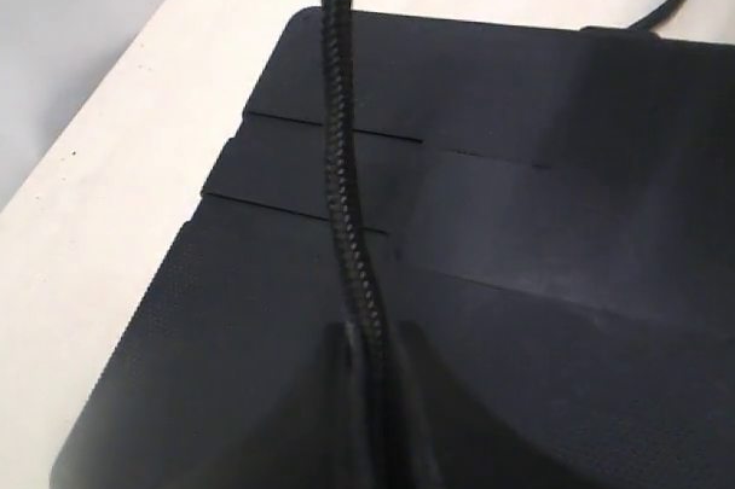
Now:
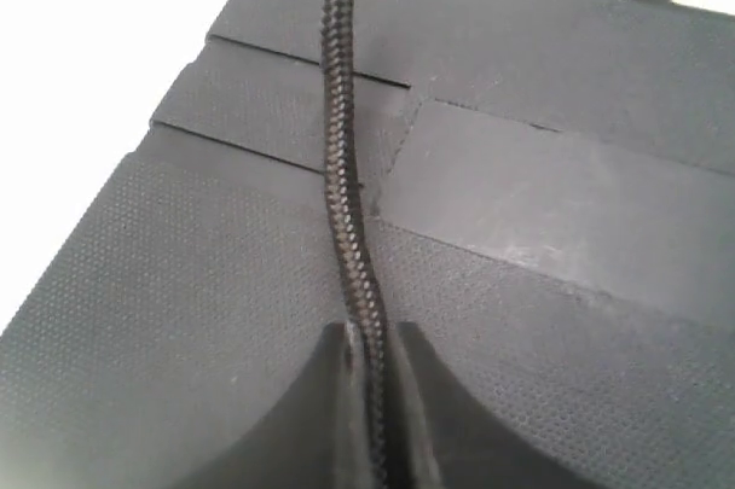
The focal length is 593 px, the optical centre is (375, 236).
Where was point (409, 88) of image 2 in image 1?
[421, 142]
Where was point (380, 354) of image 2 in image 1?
on the gripper
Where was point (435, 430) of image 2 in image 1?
on the gripper
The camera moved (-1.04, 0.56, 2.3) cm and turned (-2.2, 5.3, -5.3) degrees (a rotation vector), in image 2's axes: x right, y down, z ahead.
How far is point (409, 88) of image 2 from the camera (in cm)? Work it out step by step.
Same point in image 1: (421, 142)
Lens distortion: small
Corrected for the turn = (421, 142) rotated by (2.2, -5.3, 5.3) degrees = (376, 121)
Shift in x = 376 - 409 = -33 px
Pixels from centre = 376 - 375 = 1 px
Depth = (focal length · move right - pixels from centre · move ahead) / shift = (593 · (-1.04) - 1 · 2.3) / (-33) = (-616.72 - 2.3) / (-33) = -619.02 / (-33) = 18.8 cm
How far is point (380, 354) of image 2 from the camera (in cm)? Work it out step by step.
Same point in image 1: it moves with the camera, so can't triangulate
Estimated depth ≈ 10.7 cm
